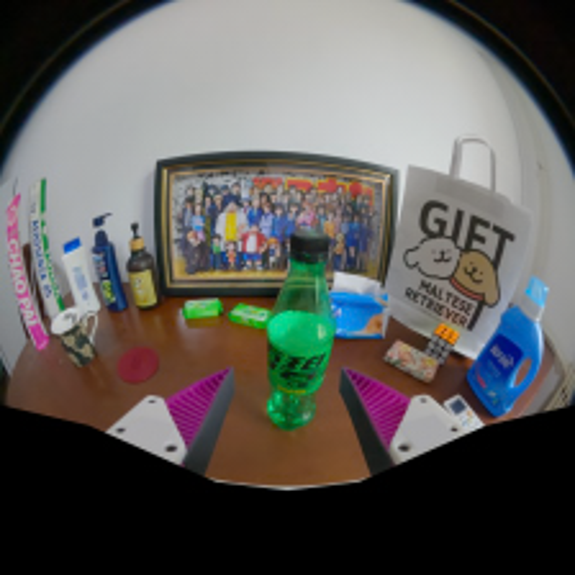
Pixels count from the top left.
the green bottle at (301,324) aperture needed (m): 0.057
camera depth of the dark bottle at (139,265) (m): 0.422
